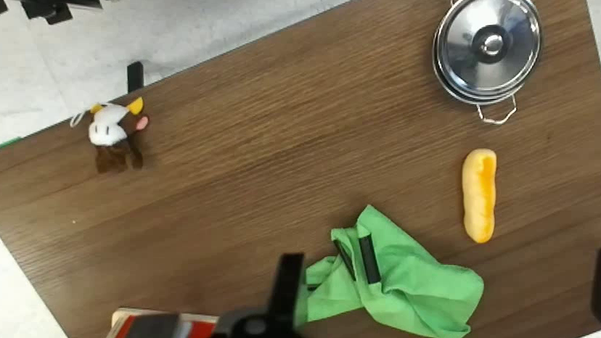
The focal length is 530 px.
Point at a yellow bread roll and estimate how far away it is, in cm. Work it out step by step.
Position in the image: (479, 196)
Opposite edges: (479, 149), (479, 243)
Size in the image = 243 - 149 = 94 px
Actual size ≈ 9.8 cm
Depth = focal length * actual size / size in the image = 530 * 9.8 / 94 = 55.3 cm
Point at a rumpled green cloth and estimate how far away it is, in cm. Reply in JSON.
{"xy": [419, 299], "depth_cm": 54.9}
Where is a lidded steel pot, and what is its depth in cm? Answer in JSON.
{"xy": [489, 42], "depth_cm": 46.5}
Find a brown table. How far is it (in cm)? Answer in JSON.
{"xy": [209, 196], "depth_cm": 53.6}
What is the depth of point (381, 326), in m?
0.596
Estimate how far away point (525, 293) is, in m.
0.590
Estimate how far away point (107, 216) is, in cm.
53.8
